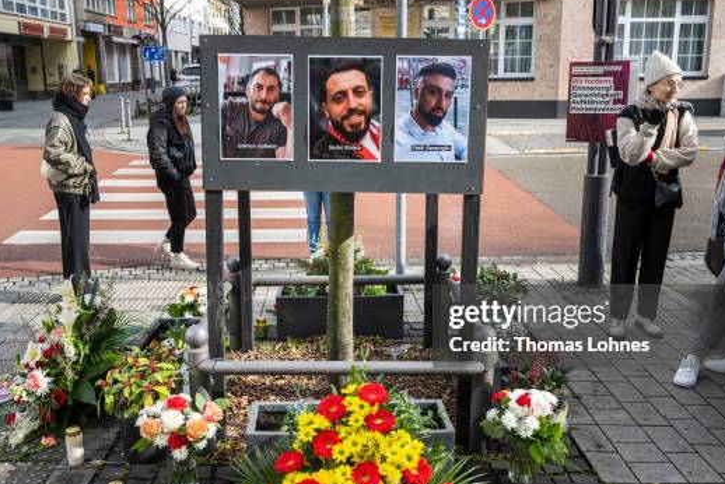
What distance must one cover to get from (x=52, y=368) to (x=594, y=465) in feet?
9.45

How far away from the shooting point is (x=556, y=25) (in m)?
22.7

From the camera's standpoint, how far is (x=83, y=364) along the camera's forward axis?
4.09 metres

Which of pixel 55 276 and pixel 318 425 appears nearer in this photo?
pixel 318 425

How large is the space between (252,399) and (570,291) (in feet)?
11.5

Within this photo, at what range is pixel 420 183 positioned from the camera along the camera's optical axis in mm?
3532

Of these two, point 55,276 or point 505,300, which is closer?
point 505,300

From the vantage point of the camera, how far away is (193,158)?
7495 millimetres

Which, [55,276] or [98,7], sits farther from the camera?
[98,7]

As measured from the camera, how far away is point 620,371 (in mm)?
4925

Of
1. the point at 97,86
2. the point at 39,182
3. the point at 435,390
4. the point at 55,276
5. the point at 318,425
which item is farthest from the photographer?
the point at 97,86

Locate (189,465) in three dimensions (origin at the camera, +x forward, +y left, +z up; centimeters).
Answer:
(338, 79, -102)

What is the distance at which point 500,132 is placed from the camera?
66.6 feet

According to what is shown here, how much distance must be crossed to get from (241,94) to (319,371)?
1354mm

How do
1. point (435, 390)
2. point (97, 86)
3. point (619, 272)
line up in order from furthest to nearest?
point (97, 86)
point (619, 272)
point (435, 390)

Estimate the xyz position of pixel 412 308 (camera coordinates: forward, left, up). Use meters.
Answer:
(6.16, -0.41, -0.55)

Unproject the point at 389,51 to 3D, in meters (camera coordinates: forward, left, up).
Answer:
(3.40, -0.13, 0.88)

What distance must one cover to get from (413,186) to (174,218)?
447 cm

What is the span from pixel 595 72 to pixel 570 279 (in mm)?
2029

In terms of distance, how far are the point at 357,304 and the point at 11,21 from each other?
122ft

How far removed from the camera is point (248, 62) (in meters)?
3.40

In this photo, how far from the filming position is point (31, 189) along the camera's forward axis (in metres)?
12.3

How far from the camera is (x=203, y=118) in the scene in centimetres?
343
